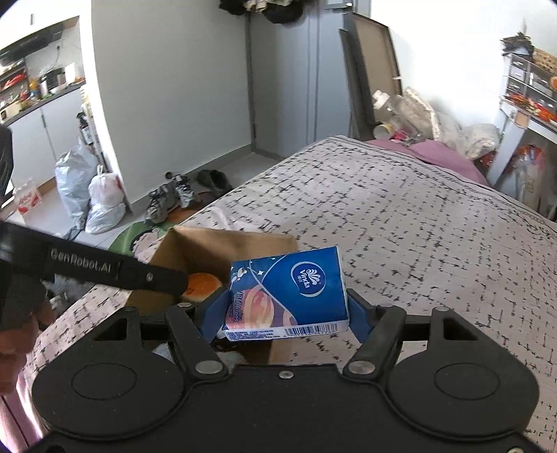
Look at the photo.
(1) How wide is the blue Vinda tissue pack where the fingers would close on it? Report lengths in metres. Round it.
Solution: 0.06 m
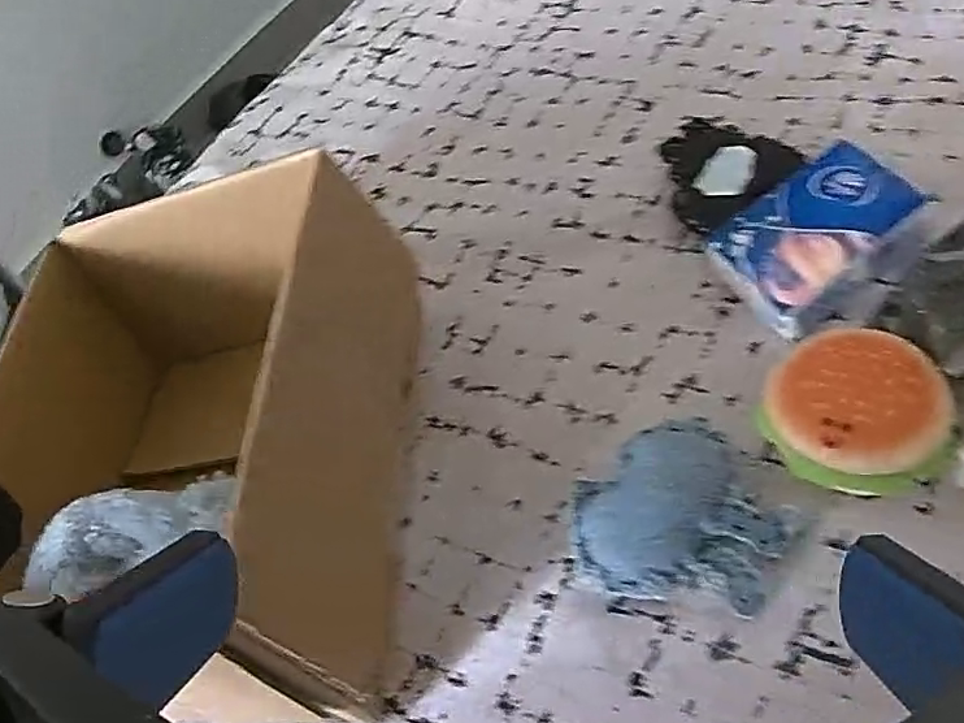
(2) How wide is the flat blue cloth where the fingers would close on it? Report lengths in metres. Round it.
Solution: 0.07 m
